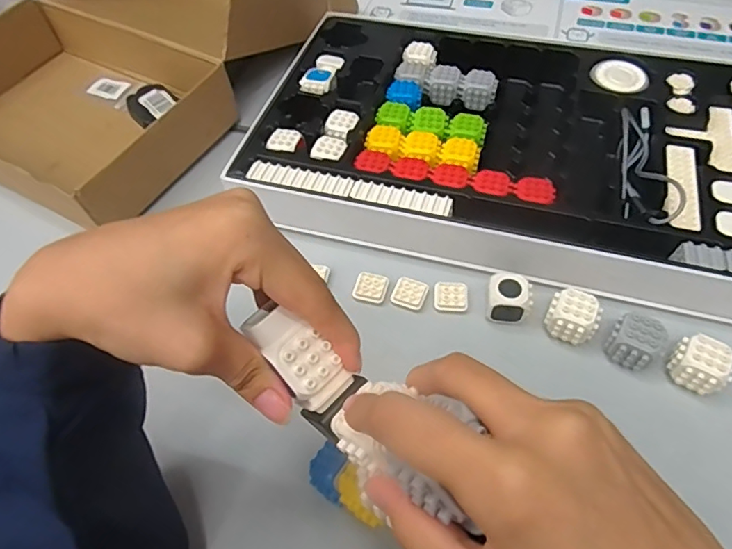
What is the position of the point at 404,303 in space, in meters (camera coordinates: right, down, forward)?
(0.032, 0.024, 0.444)

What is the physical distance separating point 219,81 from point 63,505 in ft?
1.393

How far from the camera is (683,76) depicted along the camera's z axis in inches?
20.70

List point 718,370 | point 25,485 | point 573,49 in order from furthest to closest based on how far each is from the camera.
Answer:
point 573,49 → point 718,370 → point 25,485

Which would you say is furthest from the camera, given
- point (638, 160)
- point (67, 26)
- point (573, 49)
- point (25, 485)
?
point (67, 26)

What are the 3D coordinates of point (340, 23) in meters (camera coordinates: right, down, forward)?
(-0.031, -0.297, 0.617)

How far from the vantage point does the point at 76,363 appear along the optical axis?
22.1 centimetres

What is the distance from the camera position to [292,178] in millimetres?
474

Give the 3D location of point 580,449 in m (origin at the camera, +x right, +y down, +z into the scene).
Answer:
(0.060, 0.049, 0.145)

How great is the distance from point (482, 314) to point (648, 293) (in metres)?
0.129

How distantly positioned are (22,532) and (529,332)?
13.92 inches

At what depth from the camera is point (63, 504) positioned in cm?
22.1

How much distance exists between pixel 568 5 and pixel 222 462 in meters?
0.685

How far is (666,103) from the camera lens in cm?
51.4

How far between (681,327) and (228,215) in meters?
0.368

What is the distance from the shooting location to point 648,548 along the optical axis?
140 millimetres

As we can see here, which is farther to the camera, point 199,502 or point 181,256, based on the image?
point 199,502

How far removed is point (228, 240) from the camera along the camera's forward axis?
19.7 cm

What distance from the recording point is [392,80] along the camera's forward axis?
21.89 inches

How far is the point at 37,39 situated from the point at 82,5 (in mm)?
73

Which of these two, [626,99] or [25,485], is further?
[626,99]

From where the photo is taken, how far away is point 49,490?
0.714 feet

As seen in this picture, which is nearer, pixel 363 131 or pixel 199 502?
pixel 199 502
